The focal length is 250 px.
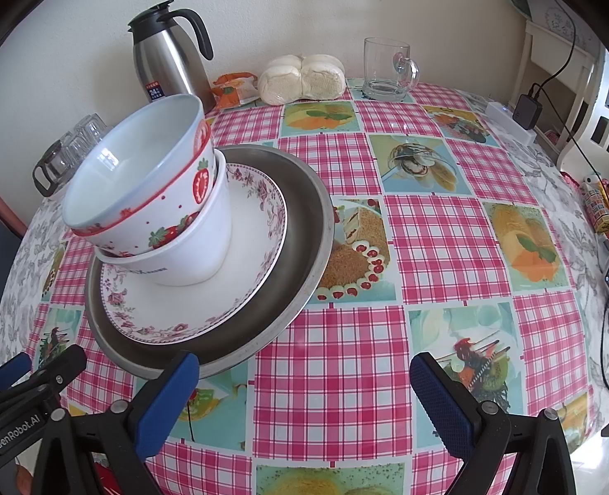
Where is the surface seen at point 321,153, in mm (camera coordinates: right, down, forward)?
(22, -122, 312)

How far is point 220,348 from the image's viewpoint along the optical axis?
138 millimetres

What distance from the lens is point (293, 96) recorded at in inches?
15.27

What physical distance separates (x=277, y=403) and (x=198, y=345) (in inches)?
3.06

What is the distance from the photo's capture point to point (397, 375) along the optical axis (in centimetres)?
16.6

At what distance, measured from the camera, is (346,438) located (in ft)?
0.476

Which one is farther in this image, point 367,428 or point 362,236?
point 362,236

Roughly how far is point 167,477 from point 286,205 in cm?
26.1

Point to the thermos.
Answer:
(170, 66)

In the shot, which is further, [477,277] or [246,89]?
[246,89]

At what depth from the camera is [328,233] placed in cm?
17.0

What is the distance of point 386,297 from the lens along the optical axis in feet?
0.665

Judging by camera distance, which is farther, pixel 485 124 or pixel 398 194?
pixel 485 124

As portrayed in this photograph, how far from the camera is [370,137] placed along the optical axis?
0.322 meters

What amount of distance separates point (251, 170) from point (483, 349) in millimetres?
261

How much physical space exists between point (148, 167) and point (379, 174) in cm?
23.8

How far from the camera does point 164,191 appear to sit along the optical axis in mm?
109

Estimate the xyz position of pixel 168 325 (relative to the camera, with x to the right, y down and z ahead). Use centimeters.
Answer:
(-10.3, 5.6, 16.5)
